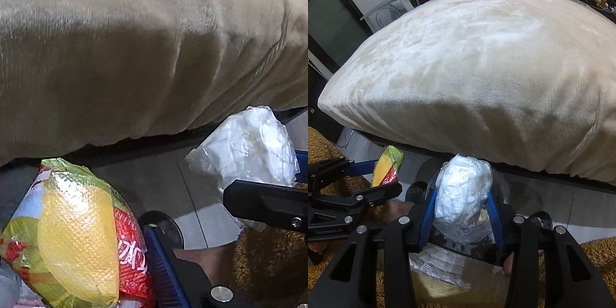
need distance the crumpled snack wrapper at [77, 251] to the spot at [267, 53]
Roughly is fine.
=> 224 mm
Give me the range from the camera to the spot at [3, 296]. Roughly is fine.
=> 393 mm
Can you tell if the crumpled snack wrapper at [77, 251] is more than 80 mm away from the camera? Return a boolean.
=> true
